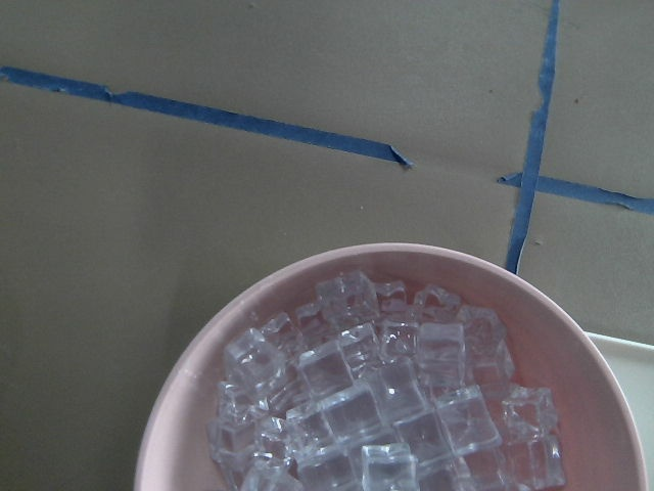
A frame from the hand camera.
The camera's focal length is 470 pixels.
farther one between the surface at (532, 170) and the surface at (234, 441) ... The surface at (532, 170).
